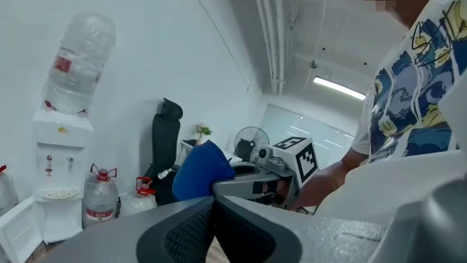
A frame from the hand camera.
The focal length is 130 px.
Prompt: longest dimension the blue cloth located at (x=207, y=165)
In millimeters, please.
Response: ~89 mm

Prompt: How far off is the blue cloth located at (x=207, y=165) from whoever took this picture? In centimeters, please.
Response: ~19 cm

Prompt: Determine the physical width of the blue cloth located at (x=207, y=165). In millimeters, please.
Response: ~58 mm

